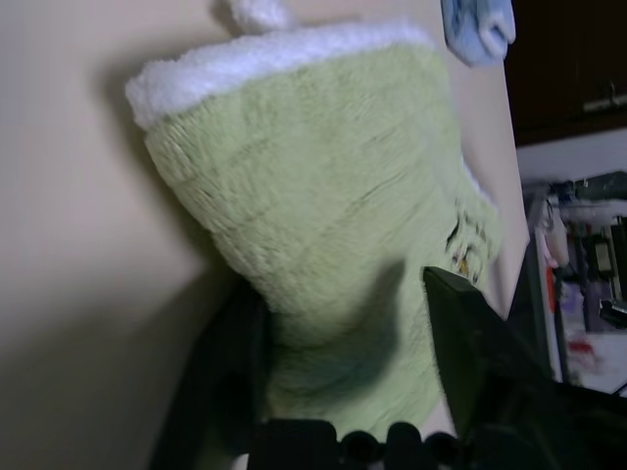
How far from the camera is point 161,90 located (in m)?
0.10

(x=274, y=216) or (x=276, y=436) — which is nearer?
(x=276, y=436)

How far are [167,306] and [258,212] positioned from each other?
0.04 meters

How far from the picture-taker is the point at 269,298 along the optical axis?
0.323 ft

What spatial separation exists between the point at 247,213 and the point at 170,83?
38 mm

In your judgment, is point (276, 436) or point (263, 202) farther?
point (263, 202)

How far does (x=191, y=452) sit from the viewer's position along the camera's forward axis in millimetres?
62

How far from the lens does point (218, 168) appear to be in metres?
0.10

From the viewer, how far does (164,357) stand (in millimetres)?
120

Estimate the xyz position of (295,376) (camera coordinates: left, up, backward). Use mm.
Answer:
(5, -36, -103)

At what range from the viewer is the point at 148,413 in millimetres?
115

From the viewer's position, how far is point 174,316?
4.89 inches

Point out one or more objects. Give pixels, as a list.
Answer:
- green towel [323,196]

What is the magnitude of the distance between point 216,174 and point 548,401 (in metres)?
0.09

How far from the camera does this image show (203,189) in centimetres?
10.5

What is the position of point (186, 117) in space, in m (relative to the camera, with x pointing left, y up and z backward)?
(0.032, 0.031, -0.097)
